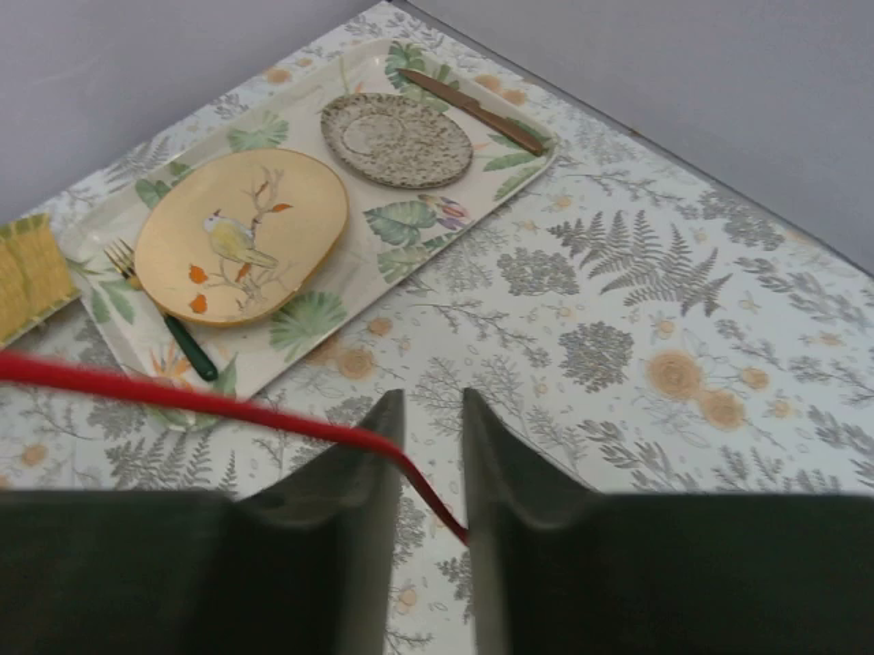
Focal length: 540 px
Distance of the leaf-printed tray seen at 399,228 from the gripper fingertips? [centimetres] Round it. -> 37 centimeters.
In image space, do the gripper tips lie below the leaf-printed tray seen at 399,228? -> Yes.
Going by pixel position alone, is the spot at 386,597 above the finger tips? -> No.
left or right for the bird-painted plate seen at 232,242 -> Left.
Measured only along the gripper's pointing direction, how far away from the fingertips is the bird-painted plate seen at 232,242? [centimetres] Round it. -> 31 centimeters.
